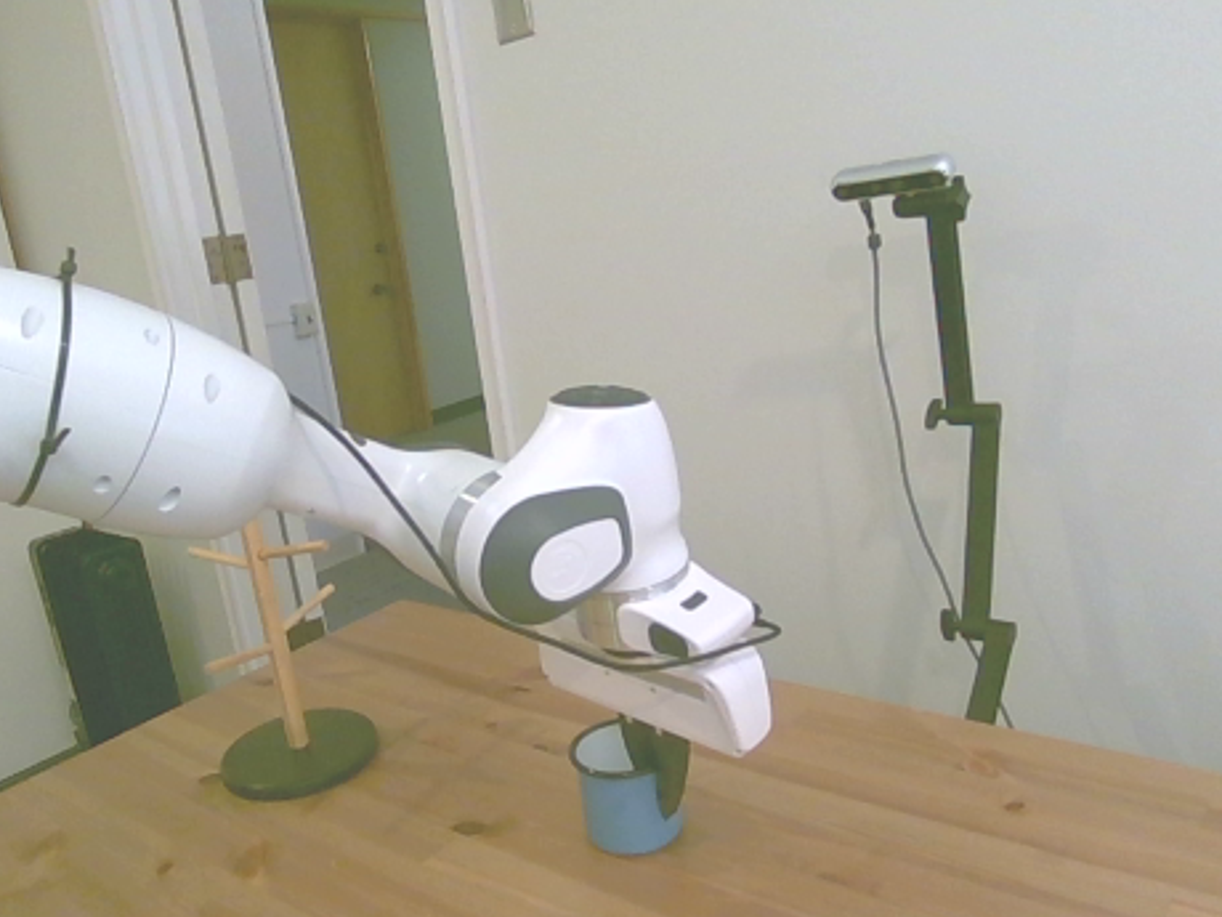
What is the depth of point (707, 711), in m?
0.718
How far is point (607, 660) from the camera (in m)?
0.782
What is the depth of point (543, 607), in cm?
63.9
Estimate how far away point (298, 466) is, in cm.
64.3
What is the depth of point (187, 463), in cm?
48.4
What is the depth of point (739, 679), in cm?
69.9
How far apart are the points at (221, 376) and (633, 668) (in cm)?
38.7
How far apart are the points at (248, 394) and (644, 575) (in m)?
0.304
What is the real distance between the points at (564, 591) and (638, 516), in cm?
7.8
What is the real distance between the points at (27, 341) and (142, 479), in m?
0.075
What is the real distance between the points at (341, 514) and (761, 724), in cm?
31.4
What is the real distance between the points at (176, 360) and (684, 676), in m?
0.403
